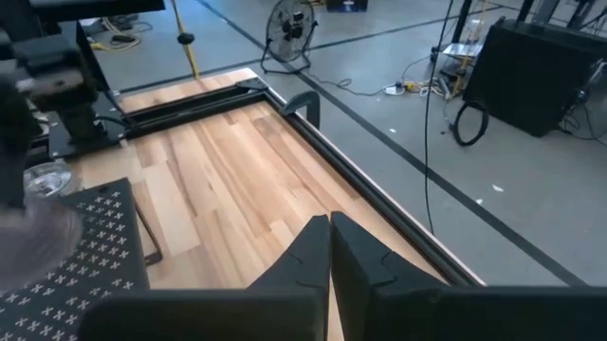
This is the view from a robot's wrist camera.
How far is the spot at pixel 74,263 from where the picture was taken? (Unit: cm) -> 25.7 cm
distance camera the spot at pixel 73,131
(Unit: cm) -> 56.2 cm
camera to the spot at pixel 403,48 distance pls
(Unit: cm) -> 319.1 cm
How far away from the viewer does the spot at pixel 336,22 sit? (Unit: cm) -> 381.5 cm
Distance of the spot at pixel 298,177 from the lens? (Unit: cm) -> 53.6 cm
